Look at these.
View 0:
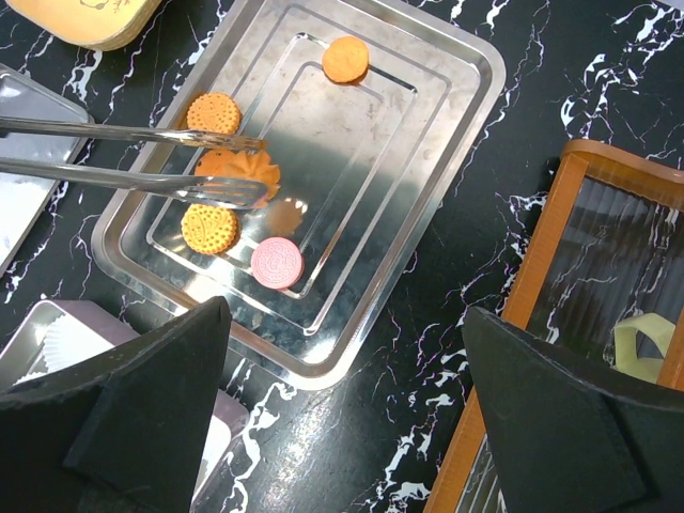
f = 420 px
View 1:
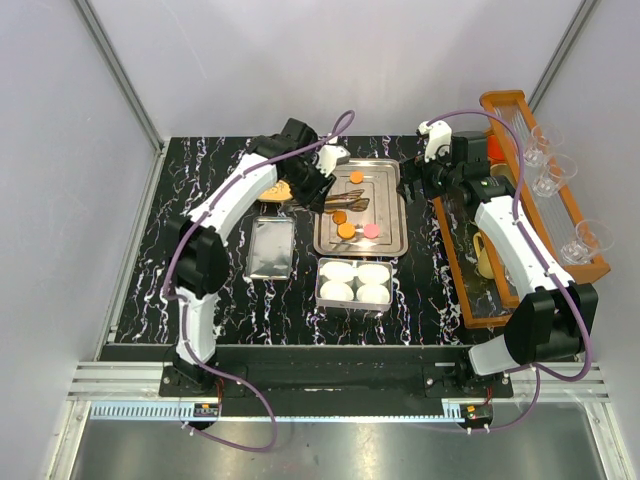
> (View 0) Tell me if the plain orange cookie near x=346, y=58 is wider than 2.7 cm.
Yes
